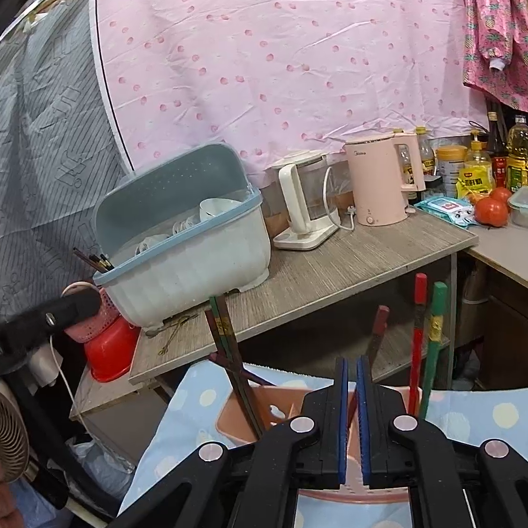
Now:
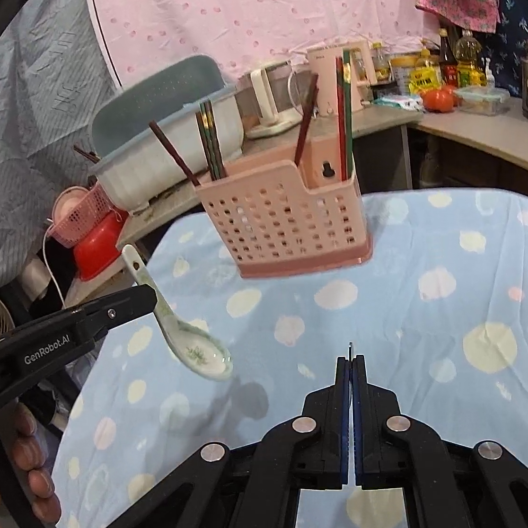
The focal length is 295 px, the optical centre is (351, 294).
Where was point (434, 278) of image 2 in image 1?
out of view
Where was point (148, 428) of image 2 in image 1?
out of view
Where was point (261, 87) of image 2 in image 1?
[292, 190]
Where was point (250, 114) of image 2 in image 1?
[278, 212]
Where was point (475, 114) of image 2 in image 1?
out of view
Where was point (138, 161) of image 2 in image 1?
[148, 281]
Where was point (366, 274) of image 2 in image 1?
hidden
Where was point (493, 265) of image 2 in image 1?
out of view
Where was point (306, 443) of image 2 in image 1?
on the gripper
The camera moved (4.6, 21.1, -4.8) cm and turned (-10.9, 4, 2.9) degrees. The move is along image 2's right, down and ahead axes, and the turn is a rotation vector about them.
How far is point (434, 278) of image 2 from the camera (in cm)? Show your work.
Same point in image 1: out of view, so can't triangulate
Estimated depth ≈ 31.2 cm
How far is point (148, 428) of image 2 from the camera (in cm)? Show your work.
Same point in image 1: out of view, so can't triangulate
Estimated depth ≈ 24.7 cm
